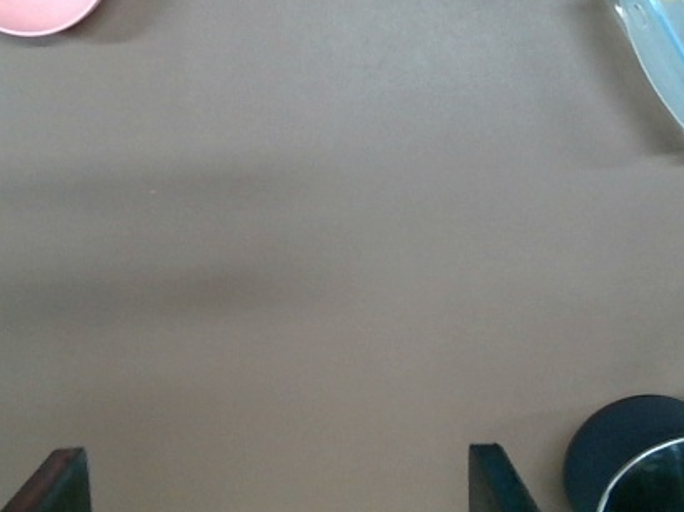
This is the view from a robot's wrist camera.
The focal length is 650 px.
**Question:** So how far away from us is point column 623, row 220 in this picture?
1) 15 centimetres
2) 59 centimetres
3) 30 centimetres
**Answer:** 2

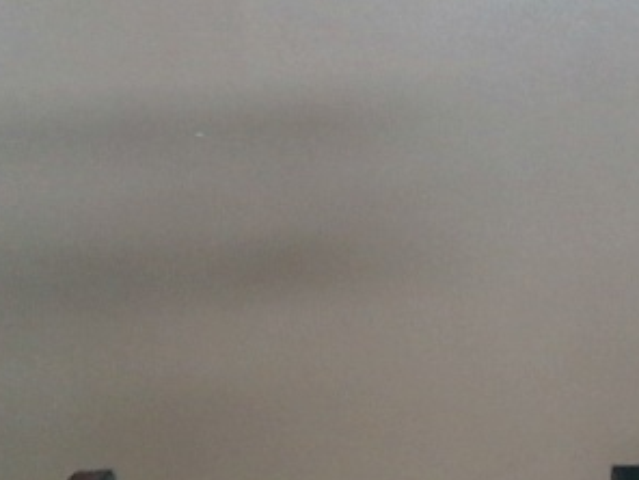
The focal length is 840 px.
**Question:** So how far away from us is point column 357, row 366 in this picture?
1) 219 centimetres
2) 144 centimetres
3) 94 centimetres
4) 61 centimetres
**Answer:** 4

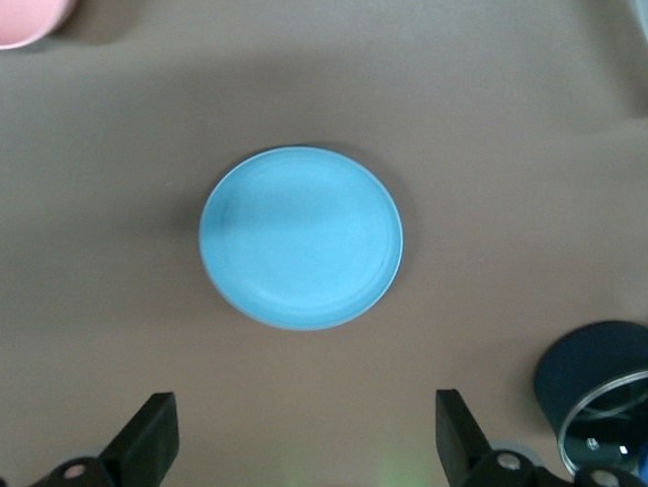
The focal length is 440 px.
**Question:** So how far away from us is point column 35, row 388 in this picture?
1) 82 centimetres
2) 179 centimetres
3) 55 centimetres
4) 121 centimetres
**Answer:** 3

